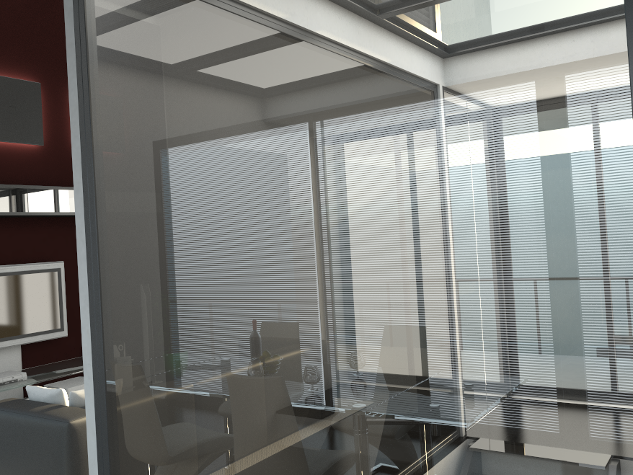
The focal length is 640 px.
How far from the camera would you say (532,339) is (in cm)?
137

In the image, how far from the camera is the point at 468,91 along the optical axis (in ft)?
4.68

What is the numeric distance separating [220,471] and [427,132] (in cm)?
113

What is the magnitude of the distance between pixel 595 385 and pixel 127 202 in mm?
1453

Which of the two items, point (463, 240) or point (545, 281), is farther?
point (463, 240)

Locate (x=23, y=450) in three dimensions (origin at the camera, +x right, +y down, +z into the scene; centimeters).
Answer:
(-169, 123, 366)

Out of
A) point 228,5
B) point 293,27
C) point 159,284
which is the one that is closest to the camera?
point 293,27

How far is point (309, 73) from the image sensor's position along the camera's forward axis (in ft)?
5.43

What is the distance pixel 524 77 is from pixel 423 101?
0.75ft

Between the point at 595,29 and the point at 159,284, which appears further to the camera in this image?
the point at 159,284

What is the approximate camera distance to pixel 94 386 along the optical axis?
217 centimetres

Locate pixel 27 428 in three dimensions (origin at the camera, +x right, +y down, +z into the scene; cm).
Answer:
(-167, 110, 365)

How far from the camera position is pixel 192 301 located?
75.3 inches

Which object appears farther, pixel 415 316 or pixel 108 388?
pixel 108 388

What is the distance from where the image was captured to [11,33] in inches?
258

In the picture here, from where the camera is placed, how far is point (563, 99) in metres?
1.32

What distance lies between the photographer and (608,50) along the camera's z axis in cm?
127

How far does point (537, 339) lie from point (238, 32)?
1.12 metres

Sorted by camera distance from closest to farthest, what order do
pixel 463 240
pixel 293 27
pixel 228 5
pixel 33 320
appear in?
pixel 463 240, pixel 293 27, pixel 228 5, pixel 33 320

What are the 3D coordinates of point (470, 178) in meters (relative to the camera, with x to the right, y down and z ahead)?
(0.34, -0.13, 1.43)

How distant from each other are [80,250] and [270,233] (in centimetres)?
83

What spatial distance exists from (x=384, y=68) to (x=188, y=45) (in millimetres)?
670

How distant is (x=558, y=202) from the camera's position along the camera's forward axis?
4.37 feet
